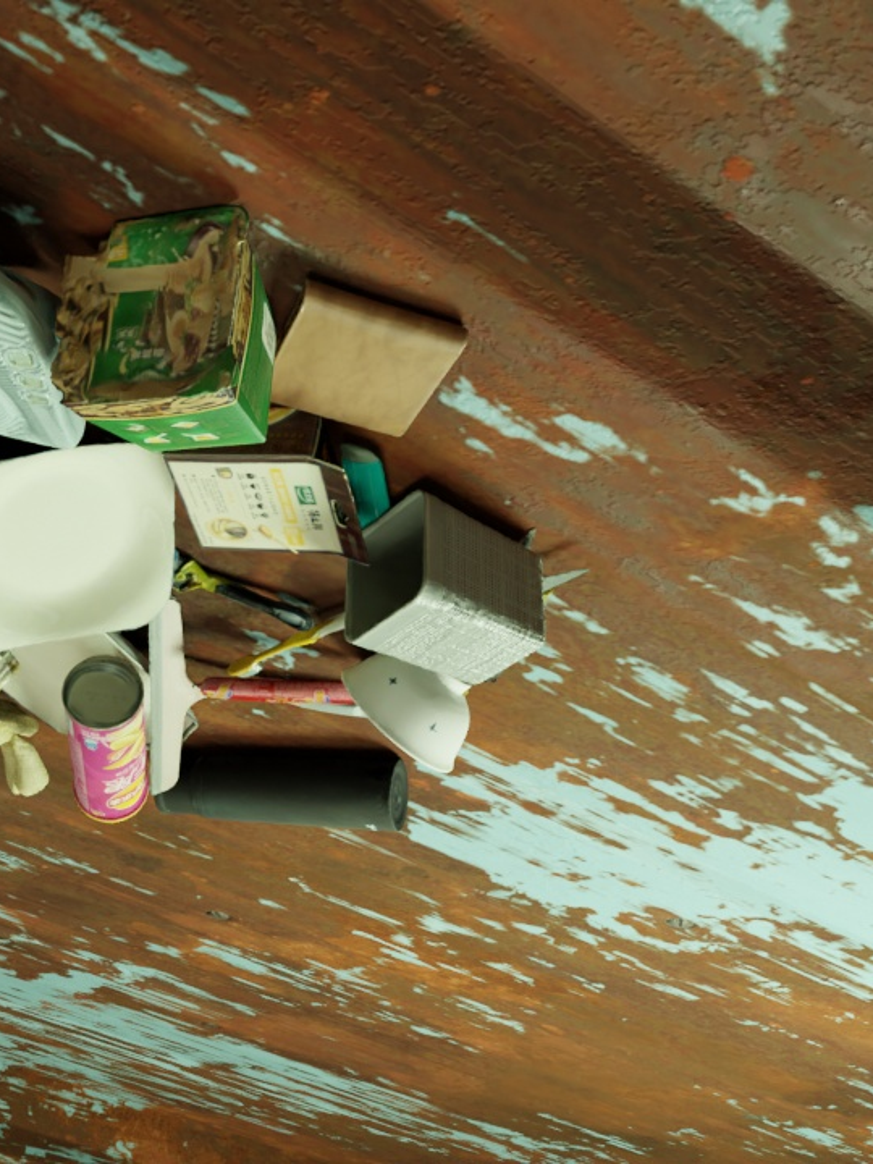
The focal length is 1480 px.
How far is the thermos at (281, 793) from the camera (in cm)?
144.4
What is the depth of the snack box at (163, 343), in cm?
85.9
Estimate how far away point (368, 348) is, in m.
0.89
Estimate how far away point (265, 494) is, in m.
0.98
